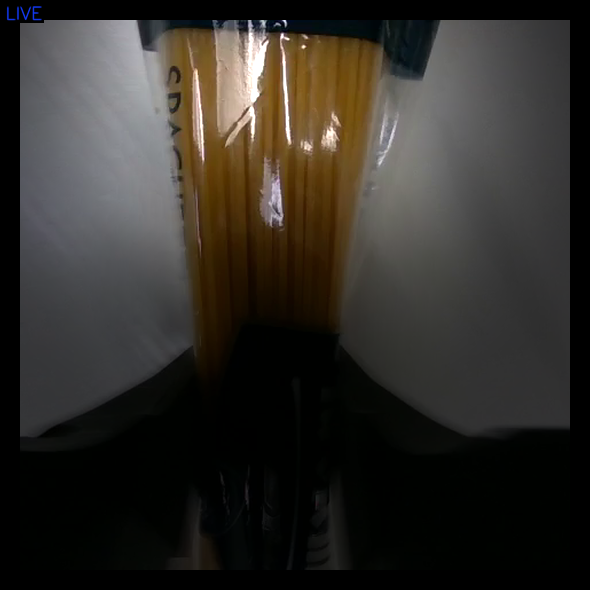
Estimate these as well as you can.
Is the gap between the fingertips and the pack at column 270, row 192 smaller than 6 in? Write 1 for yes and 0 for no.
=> 1
